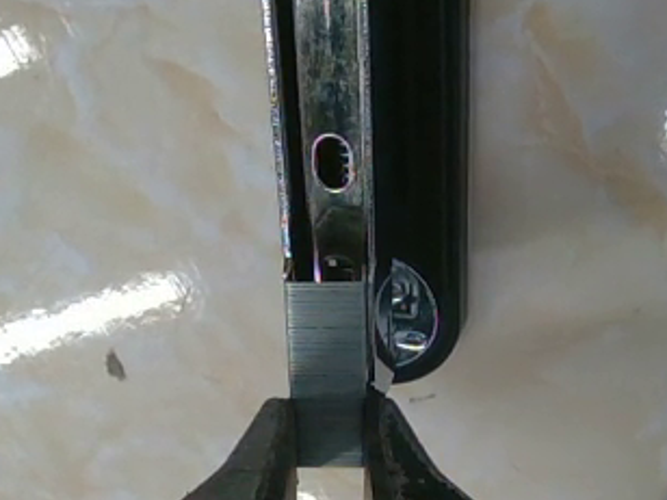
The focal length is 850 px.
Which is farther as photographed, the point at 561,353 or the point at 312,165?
the point at 561,353

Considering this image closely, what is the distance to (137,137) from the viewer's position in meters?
0.177

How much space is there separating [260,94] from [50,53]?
4.5 cm

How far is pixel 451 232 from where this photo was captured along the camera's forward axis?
0.159 meters

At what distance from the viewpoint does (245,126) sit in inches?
6.63

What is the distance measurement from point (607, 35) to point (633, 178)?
0.086 feet

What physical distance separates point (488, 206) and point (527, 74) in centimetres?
2.7

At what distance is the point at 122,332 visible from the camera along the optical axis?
0.677 ft

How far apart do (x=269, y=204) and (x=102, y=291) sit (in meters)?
0.052

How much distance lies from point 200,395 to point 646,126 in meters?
0.122

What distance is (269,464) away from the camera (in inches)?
4.17

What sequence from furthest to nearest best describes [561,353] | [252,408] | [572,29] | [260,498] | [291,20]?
1. [252,408]
2. [561,353]
3. [572,29]
4. [291,20]
5. [260,498]

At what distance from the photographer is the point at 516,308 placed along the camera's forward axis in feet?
0.563

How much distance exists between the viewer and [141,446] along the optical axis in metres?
0.226

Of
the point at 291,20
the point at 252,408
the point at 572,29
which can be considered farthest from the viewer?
the point at 252,408

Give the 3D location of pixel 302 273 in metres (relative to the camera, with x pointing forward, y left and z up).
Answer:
(0.134, 0.005, -0.004)

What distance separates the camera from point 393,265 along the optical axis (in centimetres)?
15.4

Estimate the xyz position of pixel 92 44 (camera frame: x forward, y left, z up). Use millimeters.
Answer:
(169, 47, 40)

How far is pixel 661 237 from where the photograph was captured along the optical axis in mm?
155

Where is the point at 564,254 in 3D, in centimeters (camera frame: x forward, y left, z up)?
(16.3, -4.4, -0.1)

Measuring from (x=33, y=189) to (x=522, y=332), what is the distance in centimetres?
11.2
